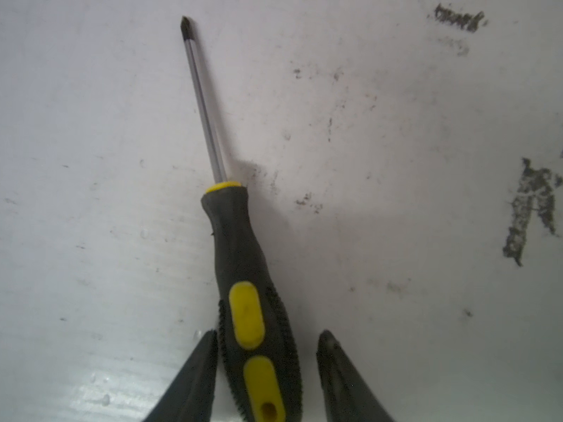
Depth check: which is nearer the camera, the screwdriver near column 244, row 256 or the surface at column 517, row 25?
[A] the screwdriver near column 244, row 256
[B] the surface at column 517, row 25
[A]
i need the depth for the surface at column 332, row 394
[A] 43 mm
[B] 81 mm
[B]
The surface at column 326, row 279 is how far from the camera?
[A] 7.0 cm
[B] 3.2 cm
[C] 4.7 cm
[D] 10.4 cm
[D]
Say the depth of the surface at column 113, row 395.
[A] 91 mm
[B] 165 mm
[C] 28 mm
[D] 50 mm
[A]
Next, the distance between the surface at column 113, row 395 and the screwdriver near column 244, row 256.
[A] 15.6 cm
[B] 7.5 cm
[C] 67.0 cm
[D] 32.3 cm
[B]
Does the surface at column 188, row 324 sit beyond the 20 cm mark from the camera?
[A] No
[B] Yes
[A]
